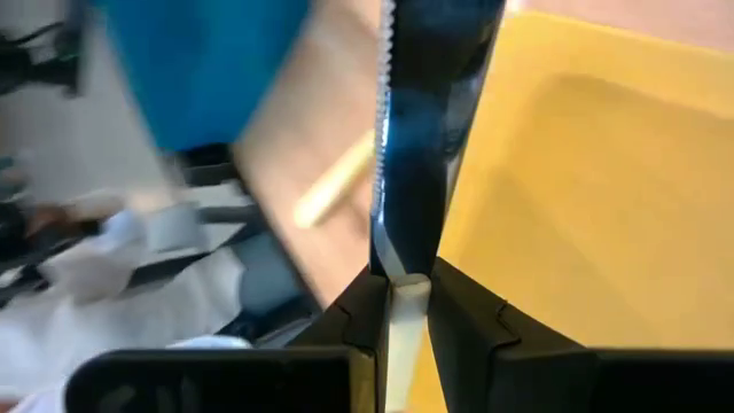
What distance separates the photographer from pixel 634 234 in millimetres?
164

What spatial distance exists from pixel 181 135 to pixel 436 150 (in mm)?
318

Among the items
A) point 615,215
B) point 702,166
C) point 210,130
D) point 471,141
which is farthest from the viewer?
point 210,130

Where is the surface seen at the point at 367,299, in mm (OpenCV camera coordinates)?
(0, 19, 76)

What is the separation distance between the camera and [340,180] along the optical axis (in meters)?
0.265

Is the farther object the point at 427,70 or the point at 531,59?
the point at 531,59

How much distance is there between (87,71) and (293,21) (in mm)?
558

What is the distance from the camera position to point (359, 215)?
26.8cm

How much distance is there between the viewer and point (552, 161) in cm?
18.2

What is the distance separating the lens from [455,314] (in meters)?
0.076

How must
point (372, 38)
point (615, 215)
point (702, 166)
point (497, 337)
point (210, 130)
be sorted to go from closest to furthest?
point (497, 337) → point (702, 166) → point (615, 215) → point (372, 38) → point (210, 130)

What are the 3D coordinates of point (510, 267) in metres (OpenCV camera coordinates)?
(0.077, 0.032, 0.202)

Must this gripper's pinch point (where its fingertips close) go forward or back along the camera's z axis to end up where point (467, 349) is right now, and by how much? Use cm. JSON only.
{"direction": "back", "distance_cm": 3.9}

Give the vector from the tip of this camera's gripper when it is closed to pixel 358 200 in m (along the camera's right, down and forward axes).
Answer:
(-0.018, -0.025, 0.158)

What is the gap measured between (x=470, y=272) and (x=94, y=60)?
72.9cm

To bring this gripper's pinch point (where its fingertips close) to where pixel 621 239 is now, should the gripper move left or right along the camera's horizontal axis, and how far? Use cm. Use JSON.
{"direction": "right", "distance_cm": 10.4}

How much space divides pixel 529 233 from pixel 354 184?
12.3 centimetres

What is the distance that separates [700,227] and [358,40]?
0.696 feet

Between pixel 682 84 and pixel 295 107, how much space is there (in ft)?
0.797

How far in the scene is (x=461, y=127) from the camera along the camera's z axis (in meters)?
0.068

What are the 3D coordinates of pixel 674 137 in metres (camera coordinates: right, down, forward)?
(0.125, -0.029, 0.151)

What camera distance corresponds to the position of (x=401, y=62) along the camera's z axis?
0.063 m

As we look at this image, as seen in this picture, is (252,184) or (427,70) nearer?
(427,70)

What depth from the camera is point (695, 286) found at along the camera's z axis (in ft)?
0.500

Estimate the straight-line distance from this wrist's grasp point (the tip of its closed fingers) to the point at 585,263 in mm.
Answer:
117

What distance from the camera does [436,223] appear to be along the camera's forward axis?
0.080 meters

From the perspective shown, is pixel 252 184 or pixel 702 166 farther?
pixel 252 184
